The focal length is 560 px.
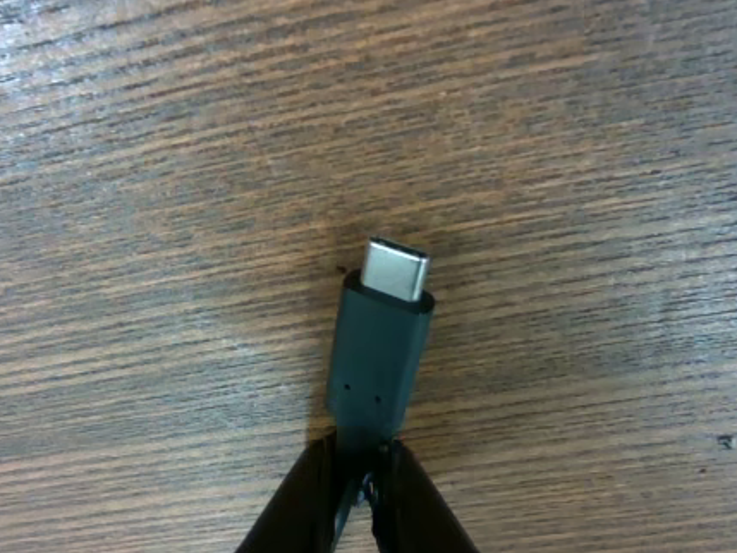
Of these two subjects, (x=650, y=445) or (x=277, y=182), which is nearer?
(x=277, y=182)

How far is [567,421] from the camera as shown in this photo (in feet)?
0.302

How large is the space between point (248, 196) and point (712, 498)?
96mm

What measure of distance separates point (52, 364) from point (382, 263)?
5.5cm

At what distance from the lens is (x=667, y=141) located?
0.231ft

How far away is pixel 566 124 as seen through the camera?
6.9cm

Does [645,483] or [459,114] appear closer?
[459,114]

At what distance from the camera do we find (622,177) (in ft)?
0.238

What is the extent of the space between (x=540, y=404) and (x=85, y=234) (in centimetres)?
7.3

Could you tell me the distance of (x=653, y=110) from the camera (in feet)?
0.224

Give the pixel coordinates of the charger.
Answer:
[382,346]

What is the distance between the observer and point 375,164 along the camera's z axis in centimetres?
7.2

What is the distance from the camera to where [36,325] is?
0.083 m

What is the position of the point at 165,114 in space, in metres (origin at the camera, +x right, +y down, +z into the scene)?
(-0.025, -0.020, 0.069)

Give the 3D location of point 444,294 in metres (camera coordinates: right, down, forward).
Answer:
(0.011, 0.003, 0.081)

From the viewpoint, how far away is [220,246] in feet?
0.254

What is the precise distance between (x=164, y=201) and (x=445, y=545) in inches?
2.16
